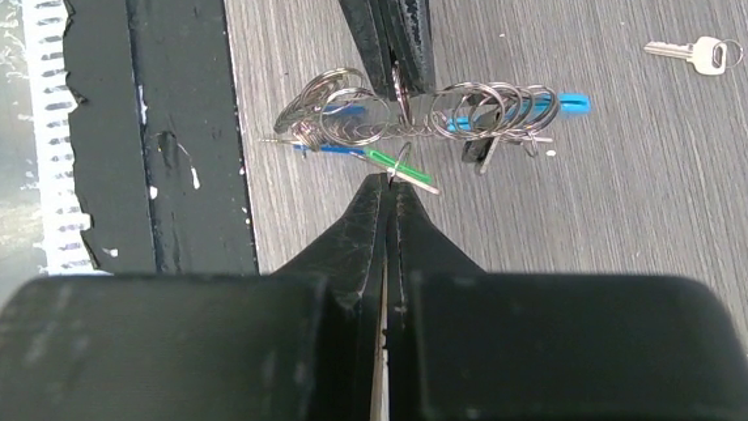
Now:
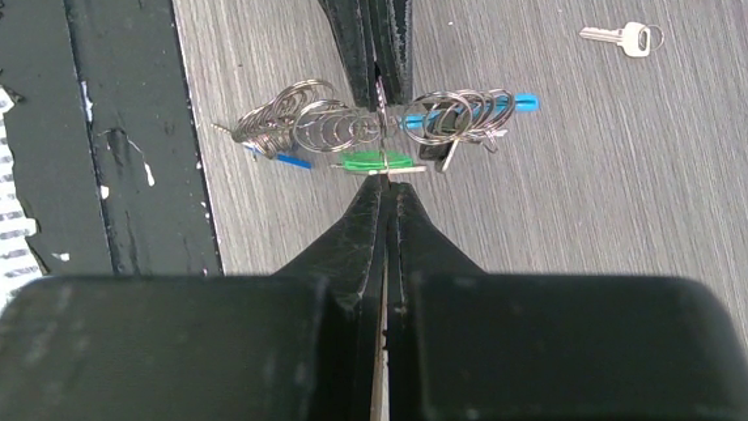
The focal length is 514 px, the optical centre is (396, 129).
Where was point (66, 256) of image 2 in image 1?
[115, 252]
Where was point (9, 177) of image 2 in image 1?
[70, 173]
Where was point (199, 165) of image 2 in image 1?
[242, 171]
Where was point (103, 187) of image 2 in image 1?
[153, 188]
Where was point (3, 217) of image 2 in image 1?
[62, 211]
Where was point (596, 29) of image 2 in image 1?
[664, 43]
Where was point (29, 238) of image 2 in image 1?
[83, 232]
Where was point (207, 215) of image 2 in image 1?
[247, 220]
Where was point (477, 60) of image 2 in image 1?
[530, 74]
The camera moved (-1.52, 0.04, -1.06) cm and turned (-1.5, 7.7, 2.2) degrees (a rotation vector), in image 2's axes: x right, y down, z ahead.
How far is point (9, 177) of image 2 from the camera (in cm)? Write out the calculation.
Match in image 1: (70, 173)
Lens distortion: small
Corrected for the turn = (70, 173) rotated by (1.5, -7.7, -2.2) degrees = (-34, 178)
Disparity in x = -34 − 9 = -43 px
Pixels from centre = -34 − 396 = -430 px
Depth = (focal length × move right − pixels from centre × move ahead) ÷ disparity = (514 × (-1.52) − (-430) × (-1.06)) ÷ (-43) = (-781.28 − 455.8) ÷ (-43) = -1237.08 ÷ (-43) = 28.8 cm
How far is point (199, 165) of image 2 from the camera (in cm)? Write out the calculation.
Match in image 1: (242, 171)
Lens distortion: small
Corrected for the turn = (242, 171) rotated by (1.5, -7.7, -2.2) degrees = (165, 167)
Disparity in x = 165 − 199 = -34 px
Pixels from centre = 165 − 396 = -231 px
Depth = (focal length × move right − pixels from centre × move ahead) ÷ disparity = (514 × (-1.52) − (-231) × (-1.06)) ÷ (-34) = (-781.28 − 244.86) ÷ (-34) = -1026.14 ÷ (-34) = 30.2 cm
